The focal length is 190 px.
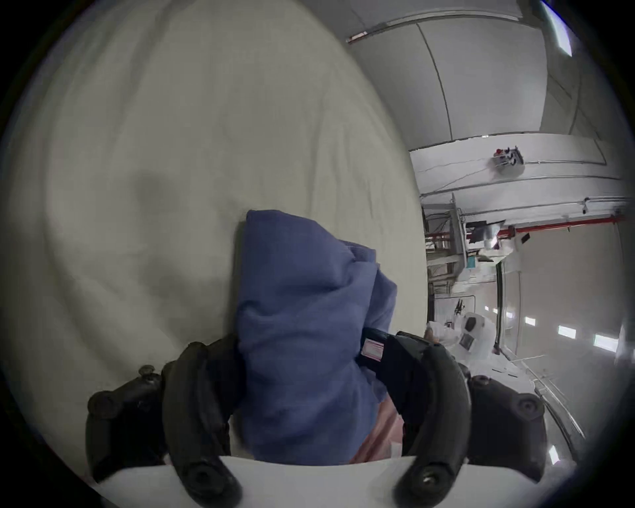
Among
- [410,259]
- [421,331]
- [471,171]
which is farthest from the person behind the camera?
[471,171]

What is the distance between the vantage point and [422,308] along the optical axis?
0.681 meters

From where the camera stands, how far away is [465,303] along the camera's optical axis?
276.1 cm

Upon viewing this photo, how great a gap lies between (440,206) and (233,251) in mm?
1925

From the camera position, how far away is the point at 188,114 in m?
0.067

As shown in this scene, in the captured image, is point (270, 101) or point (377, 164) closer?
point (270, 101)

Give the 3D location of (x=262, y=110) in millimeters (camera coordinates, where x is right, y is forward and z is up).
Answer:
(-41, 110, 108)

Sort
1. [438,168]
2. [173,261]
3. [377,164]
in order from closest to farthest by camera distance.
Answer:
[173,261], [377,164], [438,168]

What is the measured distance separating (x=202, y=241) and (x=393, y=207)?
37.6cm

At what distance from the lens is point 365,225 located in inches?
9.21

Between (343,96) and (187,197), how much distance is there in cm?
30.1

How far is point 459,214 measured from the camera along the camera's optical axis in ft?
4.571

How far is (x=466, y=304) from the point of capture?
2.746 m

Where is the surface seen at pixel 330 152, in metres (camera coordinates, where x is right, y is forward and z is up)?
(0.014, 0.181, 0.109)

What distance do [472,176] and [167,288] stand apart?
263.1cm

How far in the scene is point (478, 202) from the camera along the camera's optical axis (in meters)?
1.590

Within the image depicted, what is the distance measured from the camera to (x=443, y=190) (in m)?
1.862

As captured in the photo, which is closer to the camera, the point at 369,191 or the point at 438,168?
the point at 369,191

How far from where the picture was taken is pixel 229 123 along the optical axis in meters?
0.090

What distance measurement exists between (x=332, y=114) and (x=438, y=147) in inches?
104.82

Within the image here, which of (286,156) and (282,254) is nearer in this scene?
(282,254)

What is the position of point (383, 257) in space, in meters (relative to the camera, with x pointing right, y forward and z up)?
(0.105, 0.287, -0.005)

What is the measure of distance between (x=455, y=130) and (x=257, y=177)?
1960mm
